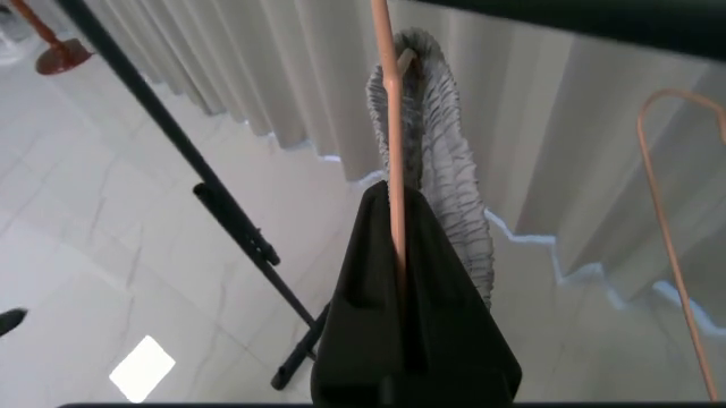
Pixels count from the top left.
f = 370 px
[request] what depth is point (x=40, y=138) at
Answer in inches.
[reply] 78.1 in
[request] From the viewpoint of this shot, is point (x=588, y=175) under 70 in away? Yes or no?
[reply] Yes
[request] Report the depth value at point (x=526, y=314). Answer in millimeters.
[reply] 1071 mm
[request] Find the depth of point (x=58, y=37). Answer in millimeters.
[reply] 2508 mm
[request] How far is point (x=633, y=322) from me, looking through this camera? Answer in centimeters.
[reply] 101.4 cm
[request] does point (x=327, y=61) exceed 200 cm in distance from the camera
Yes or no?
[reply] No
